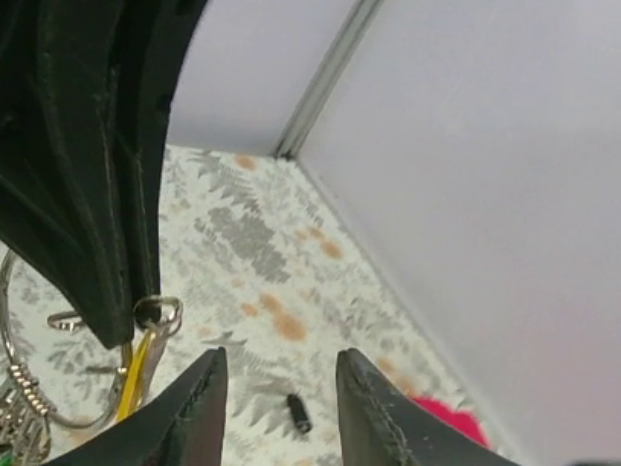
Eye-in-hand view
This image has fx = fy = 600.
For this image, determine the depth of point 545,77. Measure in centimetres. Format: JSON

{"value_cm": 78.8}

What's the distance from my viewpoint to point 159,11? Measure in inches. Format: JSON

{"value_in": 6.5}

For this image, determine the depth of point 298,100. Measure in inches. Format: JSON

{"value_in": 43.0}

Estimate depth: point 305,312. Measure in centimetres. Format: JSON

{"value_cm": 77.9}

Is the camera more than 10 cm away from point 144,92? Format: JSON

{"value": true}

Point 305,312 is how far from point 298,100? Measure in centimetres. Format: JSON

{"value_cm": 46.2}

